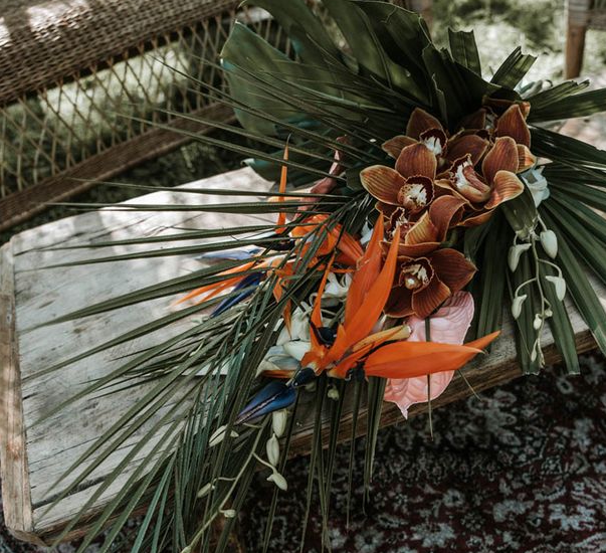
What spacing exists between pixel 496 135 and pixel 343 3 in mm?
247

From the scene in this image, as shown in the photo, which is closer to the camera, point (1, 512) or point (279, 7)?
point (279, 7)

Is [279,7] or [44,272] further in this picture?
[44,272]

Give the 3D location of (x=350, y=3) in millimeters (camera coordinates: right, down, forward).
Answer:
(55, -323, 836)

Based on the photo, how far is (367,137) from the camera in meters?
0.91

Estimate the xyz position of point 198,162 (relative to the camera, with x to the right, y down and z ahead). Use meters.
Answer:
(-0.31, -0.33, 2.02)

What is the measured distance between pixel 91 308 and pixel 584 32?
5.68ft

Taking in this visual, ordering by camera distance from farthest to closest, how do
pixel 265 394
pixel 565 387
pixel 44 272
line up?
pixel 565 387 > pixel 44 272 > pixel 265 394

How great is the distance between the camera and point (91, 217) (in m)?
1.16

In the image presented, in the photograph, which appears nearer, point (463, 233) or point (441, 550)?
point (463, 233)

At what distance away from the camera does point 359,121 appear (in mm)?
901

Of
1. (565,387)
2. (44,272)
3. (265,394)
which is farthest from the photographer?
(565,387)

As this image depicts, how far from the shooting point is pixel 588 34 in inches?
86.1

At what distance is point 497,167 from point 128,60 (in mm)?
1109

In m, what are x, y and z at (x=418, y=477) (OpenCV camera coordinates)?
(0.20, 0.35, 1.21)

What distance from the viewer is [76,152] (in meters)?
2.15

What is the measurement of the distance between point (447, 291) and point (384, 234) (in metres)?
0.10

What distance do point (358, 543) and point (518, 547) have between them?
0.83 feet

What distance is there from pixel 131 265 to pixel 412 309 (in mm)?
488

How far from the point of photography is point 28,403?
0.91 metres

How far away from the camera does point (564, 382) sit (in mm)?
1305

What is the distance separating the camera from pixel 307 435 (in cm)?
83

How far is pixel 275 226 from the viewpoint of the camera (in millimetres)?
841
